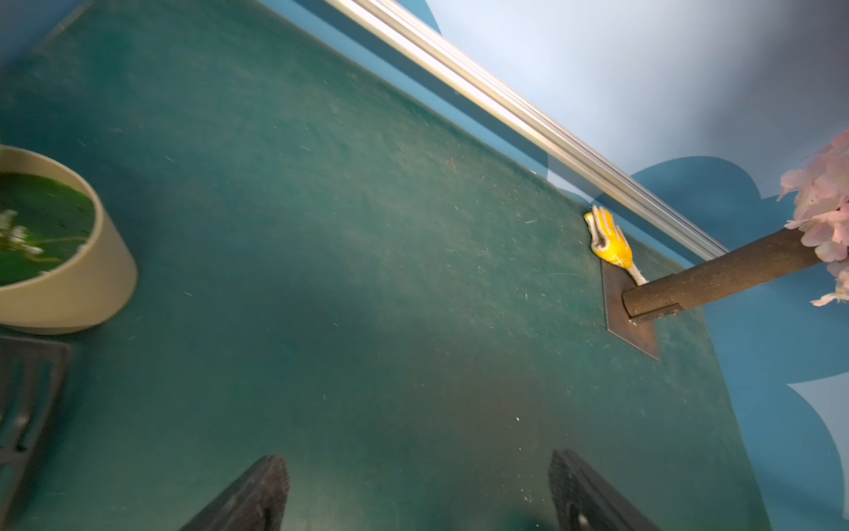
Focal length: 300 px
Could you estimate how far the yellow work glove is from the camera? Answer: 20.9 inches, roughly.
